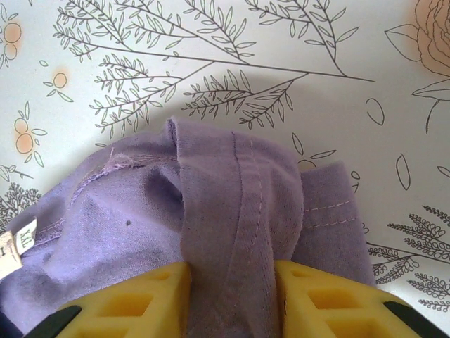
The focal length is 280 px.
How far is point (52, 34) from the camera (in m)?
0.143
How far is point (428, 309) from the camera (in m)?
0.100
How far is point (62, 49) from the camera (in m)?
0.141
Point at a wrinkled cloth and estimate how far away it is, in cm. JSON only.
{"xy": [218, 200], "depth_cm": 8.4}
